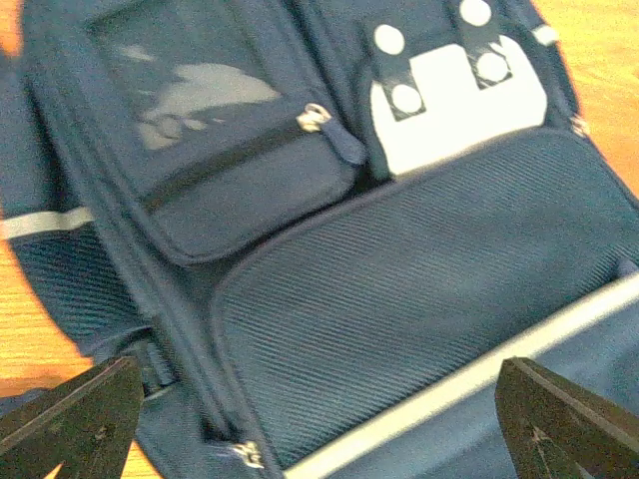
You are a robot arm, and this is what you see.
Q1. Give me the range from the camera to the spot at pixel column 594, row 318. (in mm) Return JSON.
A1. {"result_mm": 192}

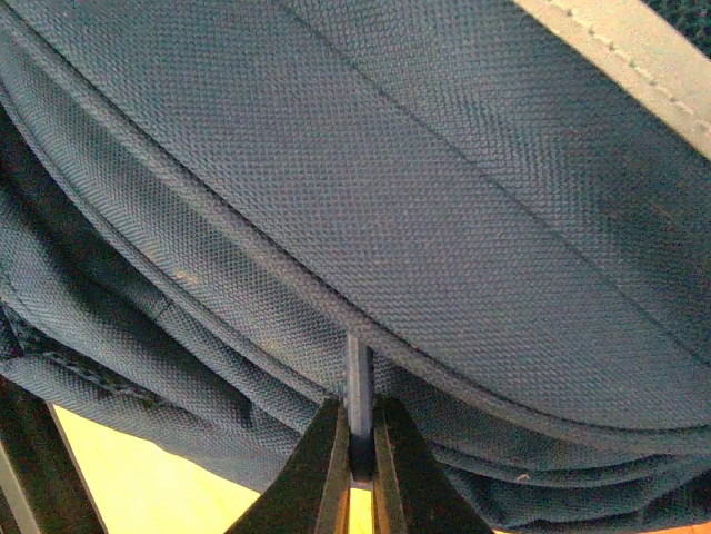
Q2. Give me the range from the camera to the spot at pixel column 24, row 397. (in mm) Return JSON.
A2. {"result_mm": 181}

